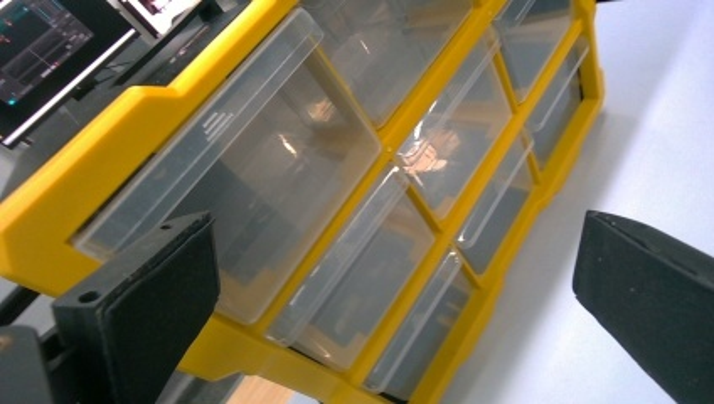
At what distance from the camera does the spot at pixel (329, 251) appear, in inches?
7.5 inches
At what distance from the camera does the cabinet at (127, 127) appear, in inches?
4.6 inches
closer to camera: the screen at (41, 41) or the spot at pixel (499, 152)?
the spot at pixel (499, 152)
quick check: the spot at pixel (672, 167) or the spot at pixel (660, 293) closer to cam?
the spot at pixel (660, 293)
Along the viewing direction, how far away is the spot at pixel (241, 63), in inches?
5.5 inches
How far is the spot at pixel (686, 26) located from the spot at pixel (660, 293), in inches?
19.9 inches
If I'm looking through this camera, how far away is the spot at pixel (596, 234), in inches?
3.3 inches
